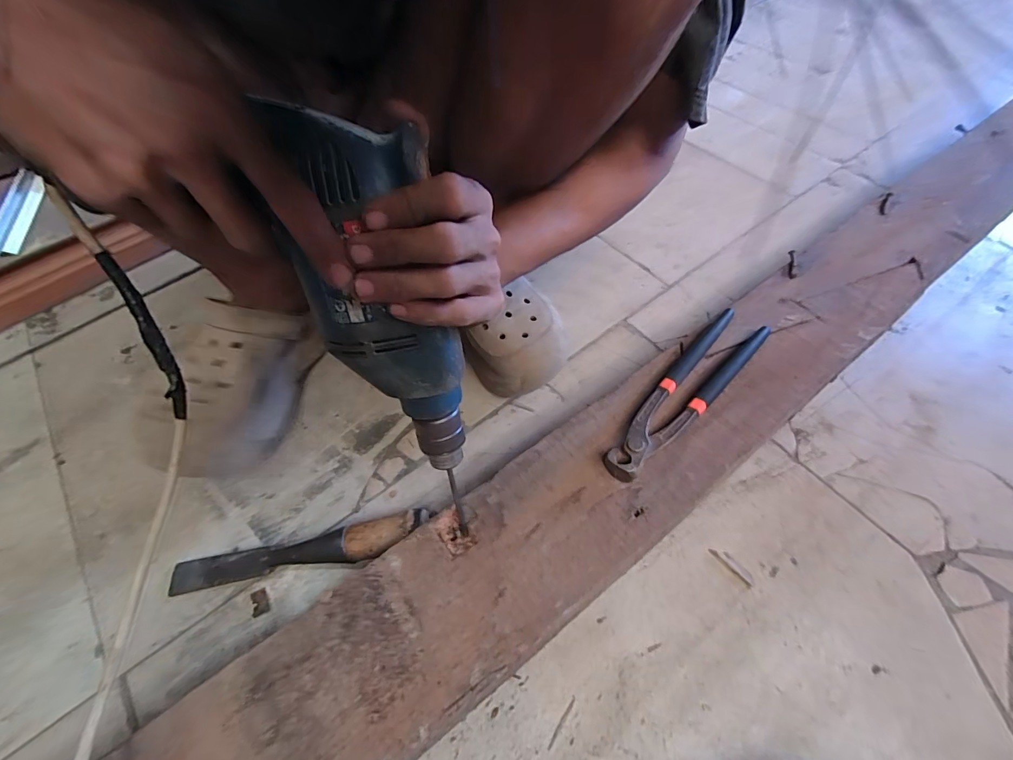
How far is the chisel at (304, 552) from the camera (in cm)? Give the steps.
Edge pixels: (169, 582), (423, 523)
Physical size: about 23.6 cm
Size in the image = sqrt((423 - 169)^2 + (582 - 523)^2) = 261 px
Focal length: about 430 px
Distance from the camera = focal length * physical size / size in the image = 430 * 23.6 / 261 = 38.9 cm
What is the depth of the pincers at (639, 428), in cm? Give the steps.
Edge pixels: (760, 327), (626, 482)
Physical size: about 18.6 cm
Size in the image = sqrt((760 - 626)^2 + (482 - 327)^2) = 205 px
Distance from the camera = focal length * physical size / size in the image = 430 * 18.6 / 205 = 39.0 cm
